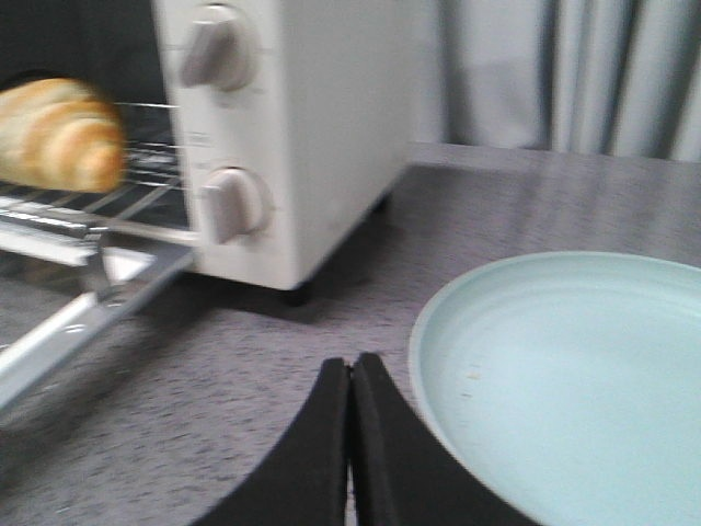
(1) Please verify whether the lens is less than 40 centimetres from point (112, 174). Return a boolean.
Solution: true
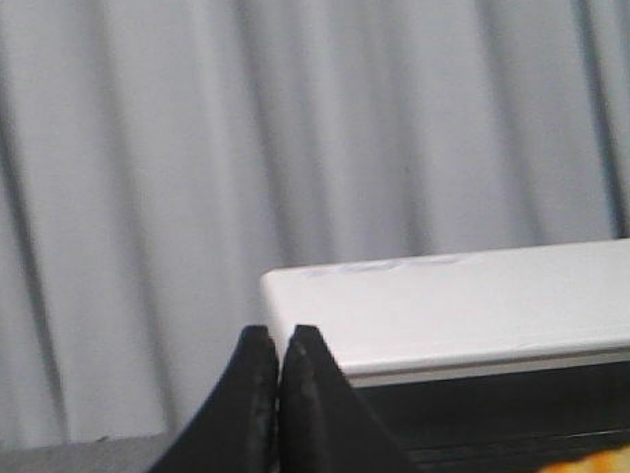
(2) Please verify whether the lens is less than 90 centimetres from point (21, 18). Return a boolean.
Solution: true
